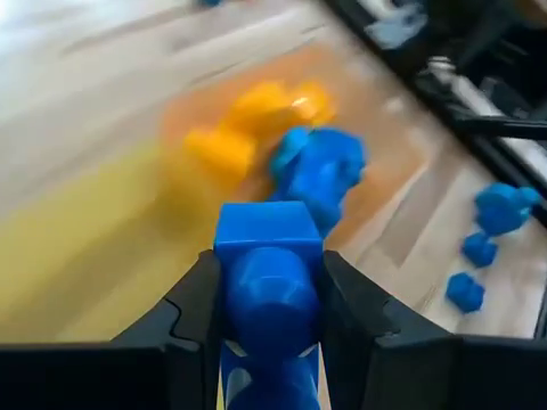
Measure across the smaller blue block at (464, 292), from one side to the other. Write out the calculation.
True size ≈ 3.4 cm
Edge pixels: (455, 303), (475, 281)
Size in pixels = √((475 - 455)² + (303 - 281)²) = 30 px
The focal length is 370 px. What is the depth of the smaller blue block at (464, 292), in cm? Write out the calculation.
Depth = focal length × true size / size in pixels = 370 × 3.4 / 30 = 41.9 cm
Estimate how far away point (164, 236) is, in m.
0.321
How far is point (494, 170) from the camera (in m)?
0.583
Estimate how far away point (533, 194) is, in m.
0.488
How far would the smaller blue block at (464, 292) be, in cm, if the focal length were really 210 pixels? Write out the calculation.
Depth = focal length × true size / size in pixels = 210 × 3.4 / 30 = 23.8 cm
